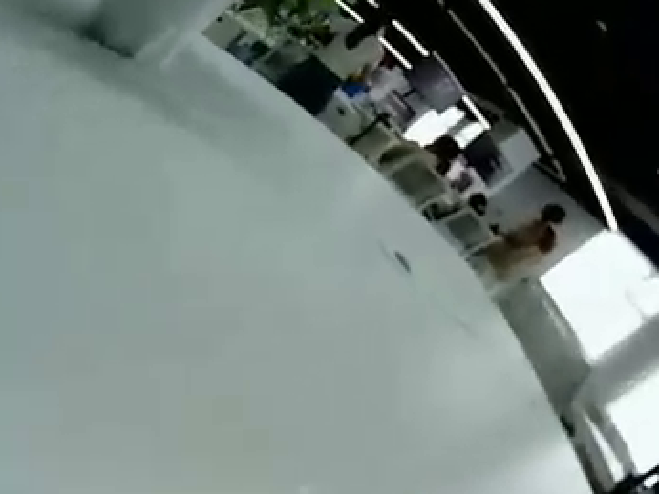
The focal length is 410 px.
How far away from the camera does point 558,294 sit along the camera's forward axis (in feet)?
16.134

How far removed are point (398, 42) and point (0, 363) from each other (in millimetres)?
7462

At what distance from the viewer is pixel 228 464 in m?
0.137

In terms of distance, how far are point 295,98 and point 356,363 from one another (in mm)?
2560

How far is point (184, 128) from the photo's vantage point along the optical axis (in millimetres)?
348

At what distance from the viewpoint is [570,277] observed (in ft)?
16.141

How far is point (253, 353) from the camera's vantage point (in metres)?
0.197

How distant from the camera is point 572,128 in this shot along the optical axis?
386.0 cm

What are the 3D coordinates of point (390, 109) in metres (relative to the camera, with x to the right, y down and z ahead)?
(0.504, -1.186, 3.279)

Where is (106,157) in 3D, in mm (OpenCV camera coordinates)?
(-138, -65, 226)

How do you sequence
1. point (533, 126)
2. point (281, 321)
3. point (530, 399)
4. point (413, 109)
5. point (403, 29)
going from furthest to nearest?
point (403, 29)
point (533, 126)
point (413, 109)
point (530, 399)
point (281, 321)

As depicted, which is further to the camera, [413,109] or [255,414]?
[413,109]

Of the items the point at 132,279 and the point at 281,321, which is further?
the point at 281,321

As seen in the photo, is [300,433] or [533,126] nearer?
[300,433]

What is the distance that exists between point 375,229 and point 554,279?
17.889ft

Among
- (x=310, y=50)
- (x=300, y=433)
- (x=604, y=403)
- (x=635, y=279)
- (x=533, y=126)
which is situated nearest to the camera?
(x=300, y=433)

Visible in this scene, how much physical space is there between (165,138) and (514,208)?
263.13 inches

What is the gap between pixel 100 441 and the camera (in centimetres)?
10.6

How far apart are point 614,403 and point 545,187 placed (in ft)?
11.993

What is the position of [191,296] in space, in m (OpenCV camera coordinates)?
(-0.069, 0.023, 0.195)

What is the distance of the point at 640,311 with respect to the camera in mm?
3928

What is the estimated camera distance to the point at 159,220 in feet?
0.726

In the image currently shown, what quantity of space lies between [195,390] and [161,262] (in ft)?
0.243
